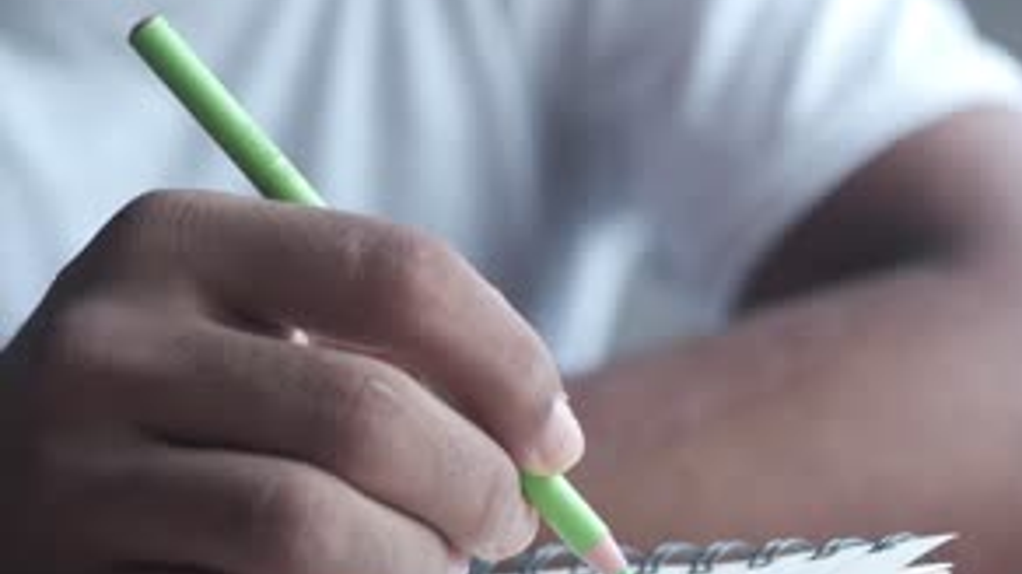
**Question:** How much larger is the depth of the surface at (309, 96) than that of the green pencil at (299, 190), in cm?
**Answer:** 51.9 centimetres

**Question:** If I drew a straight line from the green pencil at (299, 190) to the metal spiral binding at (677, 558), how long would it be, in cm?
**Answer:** 12.6 centimetres

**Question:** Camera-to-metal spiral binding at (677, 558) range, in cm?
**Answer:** 94.4 centimetres

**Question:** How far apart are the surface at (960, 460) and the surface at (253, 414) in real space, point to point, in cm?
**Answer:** 39.4 centimetres

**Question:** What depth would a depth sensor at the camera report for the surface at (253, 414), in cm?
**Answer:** 83.5 centimetres

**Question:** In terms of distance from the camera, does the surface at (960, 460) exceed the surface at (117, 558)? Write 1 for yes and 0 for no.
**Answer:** 1

